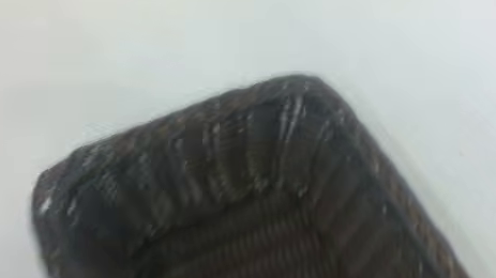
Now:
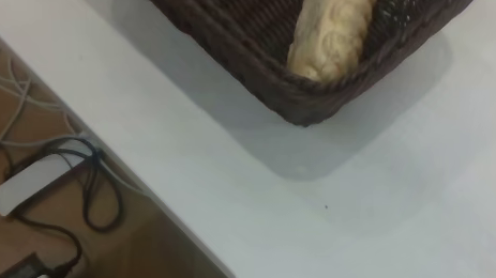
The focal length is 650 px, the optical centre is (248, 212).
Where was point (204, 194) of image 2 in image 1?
out of view
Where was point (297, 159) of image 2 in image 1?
out of view
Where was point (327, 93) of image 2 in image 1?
out of view
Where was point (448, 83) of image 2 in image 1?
out of view
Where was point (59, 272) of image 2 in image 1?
out of view
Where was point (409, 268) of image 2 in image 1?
out of view
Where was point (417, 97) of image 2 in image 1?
out of view
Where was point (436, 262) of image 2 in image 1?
out of view
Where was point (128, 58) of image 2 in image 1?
out of view
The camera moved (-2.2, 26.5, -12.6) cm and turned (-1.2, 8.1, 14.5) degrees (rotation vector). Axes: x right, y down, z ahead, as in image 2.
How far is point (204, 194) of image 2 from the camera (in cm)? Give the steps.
Same point in image 1: out of view, so can't triangulate
Estimated depth ≈ 47.0 cm
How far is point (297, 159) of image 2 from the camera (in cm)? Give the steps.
Same point in image 1: out of view, so can't triangulate
Estimated depth ≈ 48.8 cm
